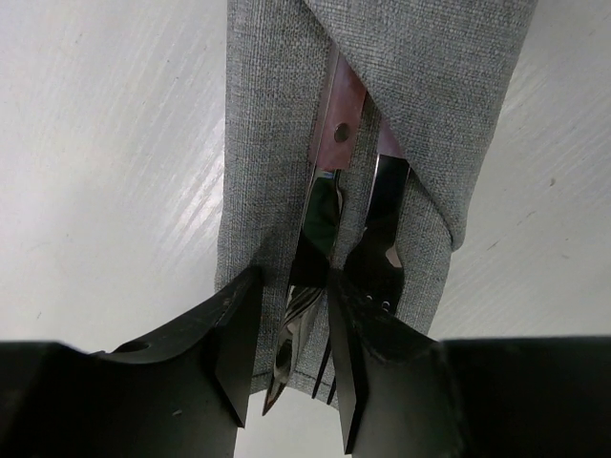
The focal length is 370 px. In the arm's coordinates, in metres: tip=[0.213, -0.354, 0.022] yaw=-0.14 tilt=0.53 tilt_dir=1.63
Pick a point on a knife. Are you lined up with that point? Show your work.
Knife: at (336, 134)
Spot straight below the gripper: (293, 275)
Offset right in the picture ≈ 0.016 m
Offset up in the picture ≈ 0.056 m
Picture right, in the arm's axes = (cos(yaw), sin(yaw)) = (cos(-0.14), sin(-0.14)) = (0.990, -0.140)
Picture up, in the arm's axes = (-sin(yaw), cos(yaw)) = (0.140, 0.990)
Move = offset right × picture right + offset up × picture up = 0.016 × (0.990, -0.140) + 0.056 × (0.140, 0.990) = (0.024, 0.053) m
New position = tip + move = (0.213, -0.354) + (0.024, 0.053) = (0.237, -0.301) m
Distance to move = √(0.024² + 0.053²) = 0.058 m
Lined up (within 0.02 m)? 0.058 ≥ 0.02, so no
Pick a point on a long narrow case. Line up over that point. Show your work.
Long narrow case: at (277, 114)
Spot straight below the gripper: (293, 275)
Offset right in the picture ≈ -0.003 m
Offset up in the picture ≈ 0.061 m
Picture right, in the arm's axes = (cos(yaw), sin(yaw)) = (cos(-0.14), sin(-0.14)) = (0.990, -0.140)
Picture up, in the arm's axes = (-sin(yaw), cos(yaw)) = (0.140, 0.990)
Move = offset right × picture right + offset up × picture up = -0.003 × (0.990, -0.140) + 0.061 × (0.140, 0.990) = (0.006, 0.061) m
New position = tip + move = (0.213, -0.354) + (0.006, 0.061) = (0.219, -0.293) m
Distance to move = √(0.006² + 0.061²) = 0.061 m
Lined up already (within 0.02 m)? 0.061 ≥ 0.02, so no
